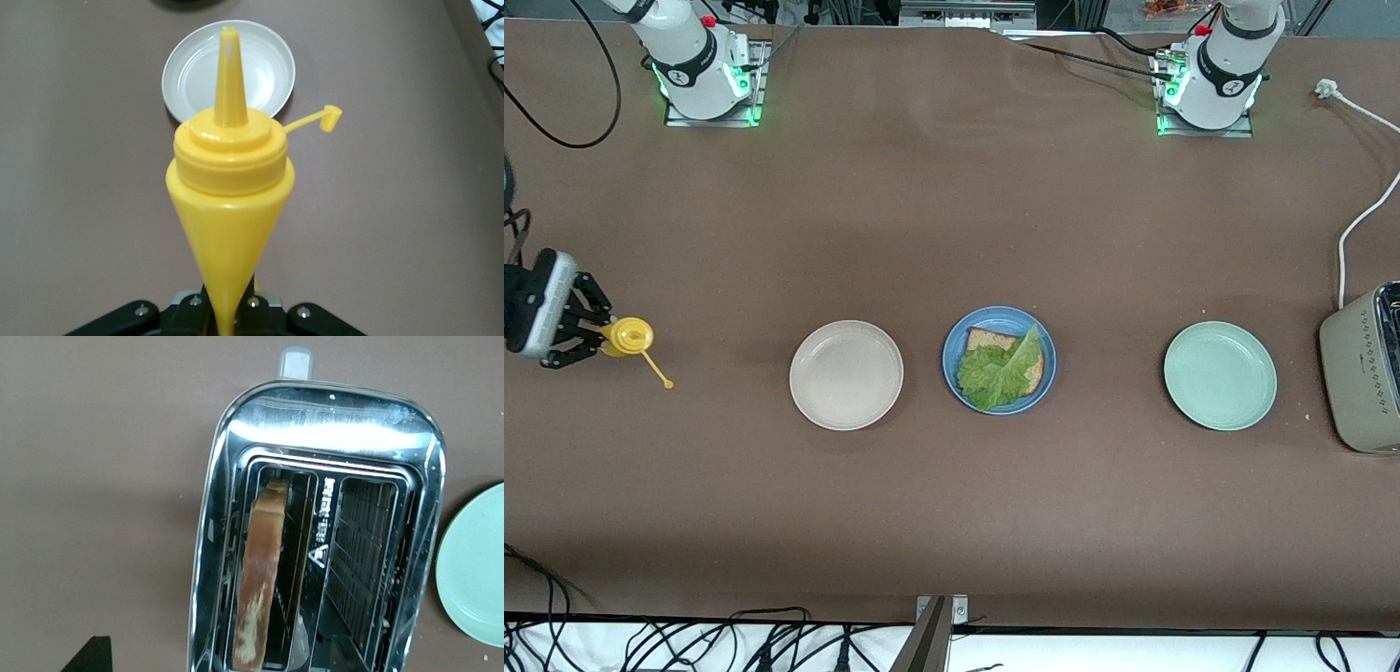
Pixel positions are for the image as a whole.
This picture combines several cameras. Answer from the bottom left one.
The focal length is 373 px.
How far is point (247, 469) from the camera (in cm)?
23.2
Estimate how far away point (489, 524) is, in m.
0.420
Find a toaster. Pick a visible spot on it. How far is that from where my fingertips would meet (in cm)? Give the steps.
Where the fingertips would meet: at (222, 643), depth ≈ 16.4 cm
Toaster: at (320, 441), depth ≈ 22.9 cm
Ahead = object depth - fingertip depth = 22.9 - 16.4 = 6.5 cm
Right of the fingertips ≈ 5.6 cm
Down from the fingertips ≈ -10.0 cm
Total distance = √(ahead² + right² + down²) = √(6.5² + 5.6² + (-10.0)²) = 13.2 cm
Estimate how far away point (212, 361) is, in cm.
39.6
